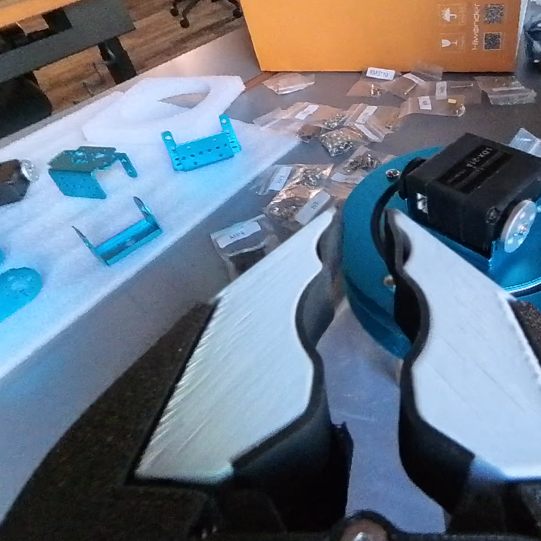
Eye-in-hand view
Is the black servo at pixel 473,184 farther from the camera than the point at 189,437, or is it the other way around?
The black servo at pixel 473,184 sits farther back.
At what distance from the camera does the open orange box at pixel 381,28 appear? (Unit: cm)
Depth: 42.7cm.
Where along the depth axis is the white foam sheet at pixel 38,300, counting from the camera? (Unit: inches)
It's about 12.9in away.
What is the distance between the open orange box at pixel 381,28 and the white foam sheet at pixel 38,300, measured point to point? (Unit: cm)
Close to 37.7cm.
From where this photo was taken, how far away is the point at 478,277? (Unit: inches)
Depth: 3.7in.
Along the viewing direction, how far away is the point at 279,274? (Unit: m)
Depth: 0.104m.
